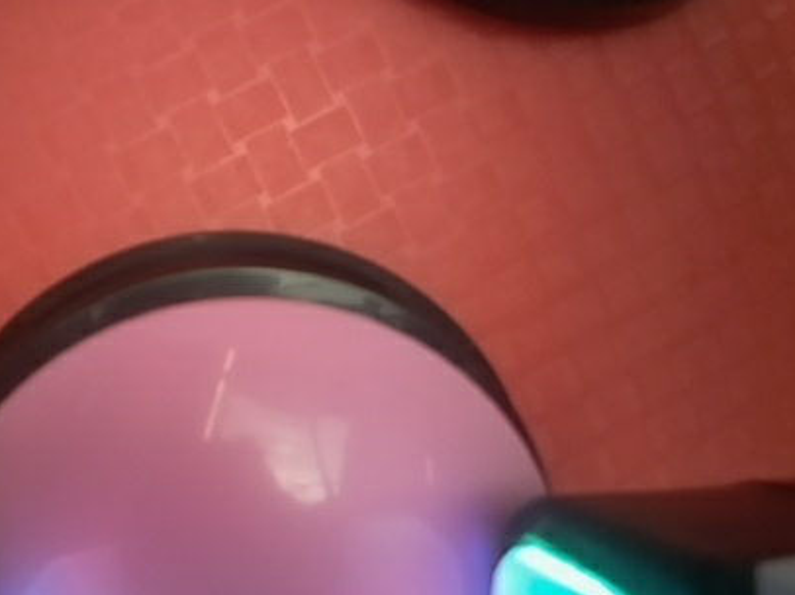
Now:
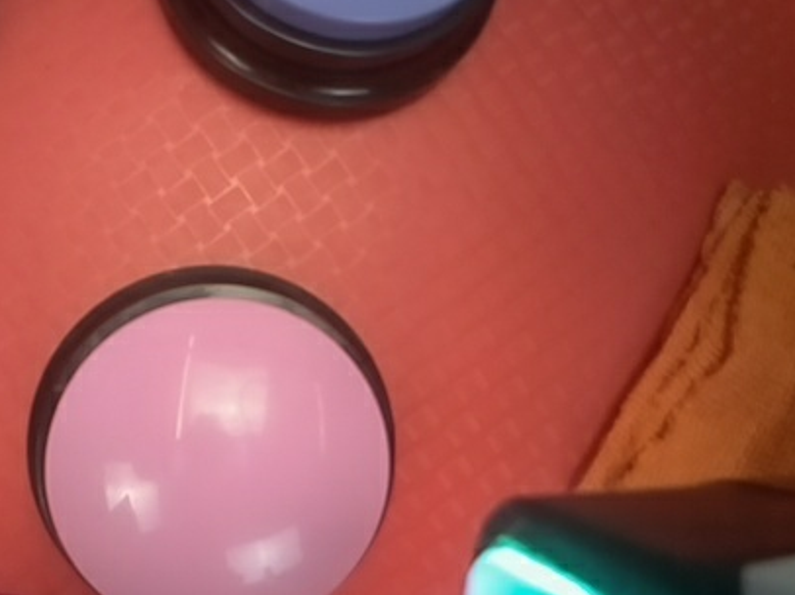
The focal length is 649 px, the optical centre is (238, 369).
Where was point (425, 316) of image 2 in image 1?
[602, 372]
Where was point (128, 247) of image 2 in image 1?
[143, 182]
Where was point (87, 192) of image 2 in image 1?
[87, 76]
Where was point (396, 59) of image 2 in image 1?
out of view
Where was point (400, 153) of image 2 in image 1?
[611, 103]
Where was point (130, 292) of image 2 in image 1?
[133, 263]
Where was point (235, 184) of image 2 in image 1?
[341, 105]
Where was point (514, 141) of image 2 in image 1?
[773, 122]
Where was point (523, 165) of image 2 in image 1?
[780, 162]
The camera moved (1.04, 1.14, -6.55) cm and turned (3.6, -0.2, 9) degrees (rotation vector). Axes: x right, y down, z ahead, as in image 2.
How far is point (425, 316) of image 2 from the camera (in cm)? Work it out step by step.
In image 1: (602, 372)
Lens distortion: too large to triangulate
Depth by eye ≈ 16.8 cm
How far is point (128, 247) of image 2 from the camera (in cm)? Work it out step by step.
In image 1: (143, 182)
Lens distortion: small
Without the rotation = (143, 182) rotated by (-3.6, 0.2, -9) degrees = (122, 242)
Shift in x = 122 - 128 = -6 px, too small to triangulate
Depth by eye ≈ 16.1 cm
